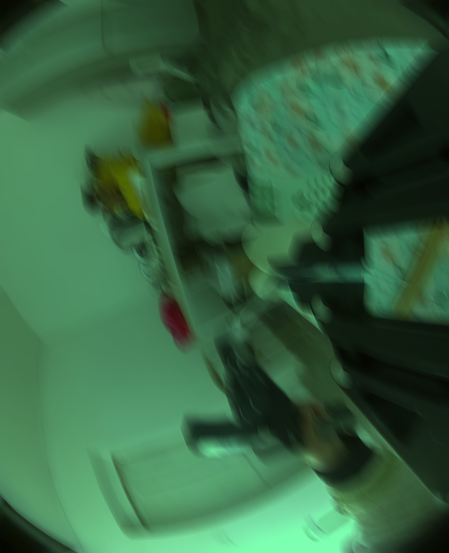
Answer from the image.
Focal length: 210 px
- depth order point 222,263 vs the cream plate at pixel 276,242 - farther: Point 222,263.
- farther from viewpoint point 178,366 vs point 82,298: Point 82,298.
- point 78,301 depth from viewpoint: 2.02 metres.
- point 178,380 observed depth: 1.62 metres.
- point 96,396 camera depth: 1.46 metres.
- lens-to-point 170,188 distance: 1.68 metres.
